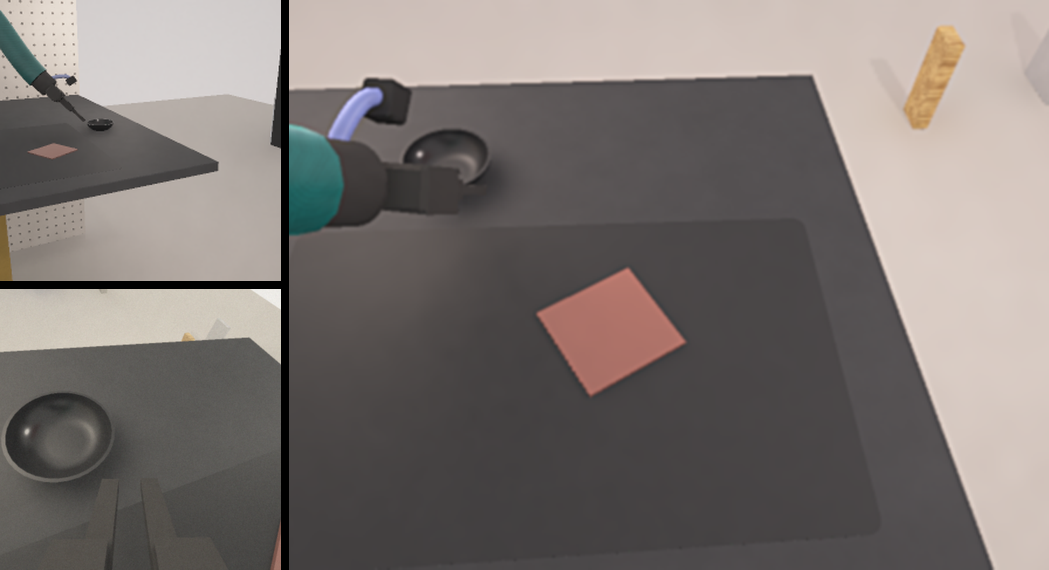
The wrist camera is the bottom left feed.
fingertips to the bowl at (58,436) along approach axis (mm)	63
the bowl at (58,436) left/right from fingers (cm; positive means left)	+7.6
